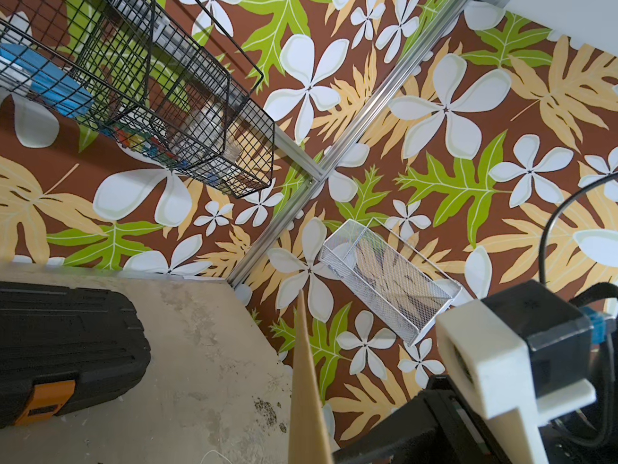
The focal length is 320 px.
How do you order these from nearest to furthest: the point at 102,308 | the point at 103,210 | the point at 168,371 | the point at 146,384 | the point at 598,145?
the point at 102,308 < the point at 146,384 < the point at 168,371 < the point at 103,210 < the point at 598,145

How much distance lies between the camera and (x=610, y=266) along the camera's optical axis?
1.814 feet

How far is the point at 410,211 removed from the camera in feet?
2.400

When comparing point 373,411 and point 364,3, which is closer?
point 364,3

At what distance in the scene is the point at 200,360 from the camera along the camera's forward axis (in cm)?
55.4

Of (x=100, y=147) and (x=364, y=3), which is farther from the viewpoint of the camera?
(x=364, y=3)

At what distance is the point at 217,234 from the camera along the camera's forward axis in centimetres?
75.0

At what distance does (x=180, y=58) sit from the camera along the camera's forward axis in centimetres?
42.4

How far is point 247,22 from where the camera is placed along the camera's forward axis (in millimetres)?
477

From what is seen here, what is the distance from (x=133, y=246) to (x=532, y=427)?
64.2cm

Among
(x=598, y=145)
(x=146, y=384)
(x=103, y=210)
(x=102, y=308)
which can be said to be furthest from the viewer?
(x=598, y=145)

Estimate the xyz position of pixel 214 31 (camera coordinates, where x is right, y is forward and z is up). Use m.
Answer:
(-0.130, 0.454, 0.259)

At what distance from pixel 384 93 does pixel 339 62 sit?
7.52 inches

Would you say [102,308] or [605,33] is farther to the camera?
[605,33]

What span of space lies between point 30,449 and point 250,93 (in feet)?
1.596

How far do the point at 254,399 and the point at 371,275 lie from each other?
358 mm

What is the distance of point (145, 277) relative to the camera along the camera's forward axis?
0.648 m

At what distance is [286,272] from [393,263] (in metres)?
0.287

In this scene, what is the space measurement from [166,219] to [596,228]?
2.622 ft

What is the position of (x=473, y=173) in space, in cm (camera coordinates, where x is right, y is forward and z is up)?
(35.3, 68.4, 11.5)

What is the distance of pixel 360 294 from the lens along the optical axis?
2.134ft

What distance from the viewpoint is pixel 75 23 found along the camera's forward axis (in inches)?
13.85

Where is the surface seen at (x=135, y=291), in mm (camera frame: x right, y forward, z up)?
(-315, 578, -102)
